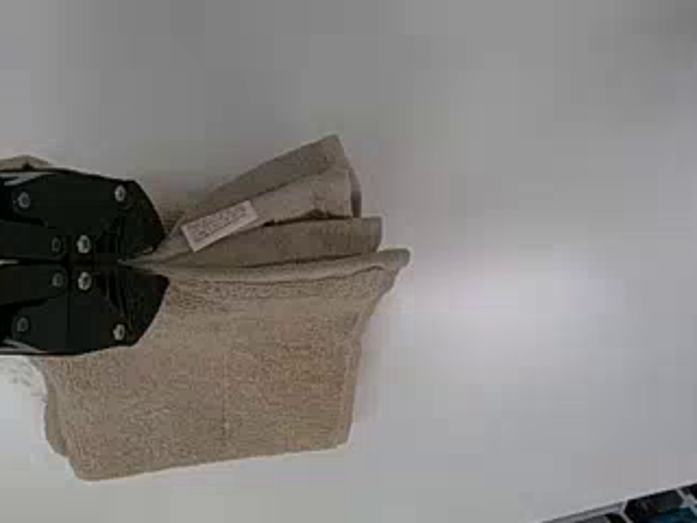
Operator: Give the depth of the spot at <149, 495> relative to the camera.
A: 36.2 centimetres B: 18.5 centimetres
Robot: A
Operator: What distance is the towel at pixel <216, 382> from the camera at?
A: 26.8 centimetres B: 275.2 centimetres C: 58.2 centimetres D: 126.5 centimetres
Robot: A
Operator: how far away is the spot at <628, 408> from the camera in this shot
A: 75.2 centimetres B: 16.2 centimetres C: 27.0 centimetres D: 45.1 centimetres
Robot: D
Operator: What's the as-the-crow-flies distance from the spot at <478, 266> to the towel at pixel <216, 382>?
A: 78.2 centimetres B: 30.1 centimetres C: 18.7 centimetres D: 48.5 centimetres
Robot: C
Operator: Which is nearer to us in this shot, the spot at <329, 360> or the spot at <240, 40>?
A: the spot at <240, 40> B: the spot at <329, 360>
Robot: A
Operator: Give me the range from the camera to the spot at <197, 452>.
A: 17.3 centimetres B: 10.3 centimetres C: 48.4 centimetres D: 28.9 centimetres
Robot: D
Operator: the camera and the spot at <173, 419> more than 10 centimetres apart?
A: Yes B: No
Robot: A
